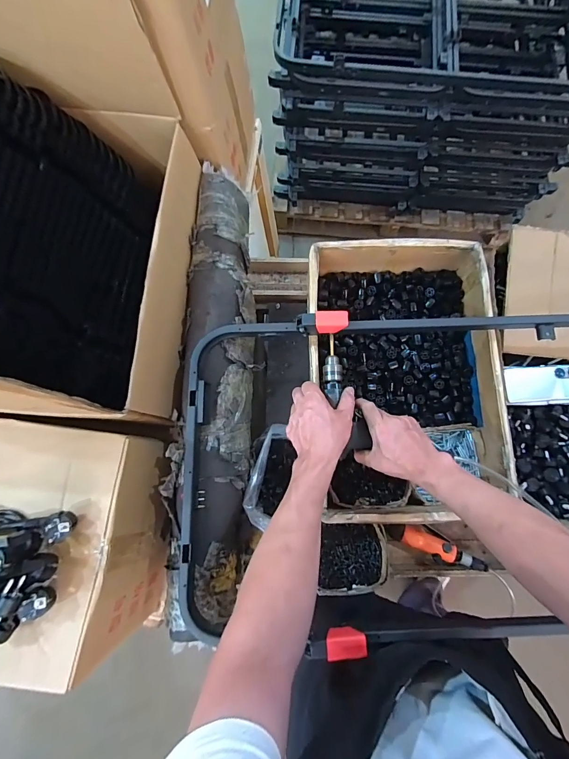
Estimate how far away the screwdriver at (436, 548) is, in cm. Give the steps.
Edges: (384, 525), (488, 570)
True size parallel to the image plane ≈ 24.2 cm
Apparent size = √((488 − 384)² + (570 − 525)²) = 113 px
Focal length ≈ 350 px
Depth = focal length × true size / apparent size = 350 × 24.2 / 113 = 75.0 cm
